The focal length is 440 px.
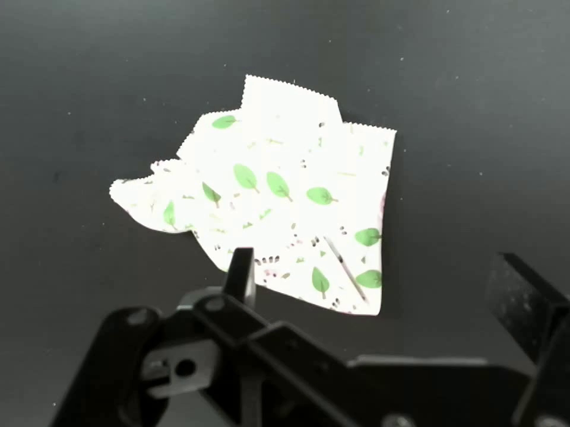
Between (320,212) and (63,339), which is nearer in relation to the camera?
(320,212)

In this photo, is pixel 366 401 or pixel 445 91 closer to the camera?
pixel 366 401

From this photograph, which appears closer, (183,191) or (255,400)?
(255,400)

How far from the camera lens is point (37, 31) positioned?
33.2cm

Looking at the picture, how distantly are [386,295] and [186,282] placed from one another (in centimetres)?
15.2

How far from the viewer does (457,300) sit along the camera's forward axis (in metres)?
0.29

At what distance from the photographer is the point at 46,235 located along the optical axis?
365 millimetres

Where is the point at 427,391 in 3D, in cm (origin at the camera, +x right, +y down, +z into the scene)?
(2.9, 3.6, 8.7)

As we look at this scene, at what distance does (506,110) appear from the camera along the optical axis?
0.27 meters

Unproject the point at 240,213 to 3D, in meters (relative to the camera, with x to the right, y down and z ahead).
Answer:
(-0.031, 0.000, 0.311)

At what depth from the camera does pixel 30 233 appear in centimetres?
36.9

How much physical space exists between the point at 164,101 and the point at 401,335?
23.9cm

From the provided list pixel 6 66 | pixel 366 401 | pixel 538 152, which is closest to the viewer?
pixel 366 401

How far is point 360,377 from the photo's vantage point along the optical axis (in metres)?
0.08

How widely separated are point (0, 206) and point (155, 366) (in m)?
0.34

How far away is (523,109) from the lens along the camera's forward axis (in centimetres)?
26.3

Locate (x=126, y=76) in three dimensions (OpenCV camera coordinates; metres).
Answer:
(-0.116, -0.101, 0.321)

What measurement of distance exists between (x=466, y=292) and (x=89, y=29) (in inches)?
12.81

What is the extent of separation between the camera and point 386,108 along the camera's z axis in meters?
0.28

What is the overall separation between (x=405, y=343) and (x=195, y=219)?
17.5cm

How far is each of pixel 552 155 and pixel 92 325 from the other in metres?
0.37

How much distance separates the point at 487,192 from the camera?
0.907 feet

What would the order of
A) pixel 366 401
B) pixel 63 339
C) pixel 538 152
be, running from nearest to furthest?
pixel 366 401, pixel 538 152, pixel 63 339
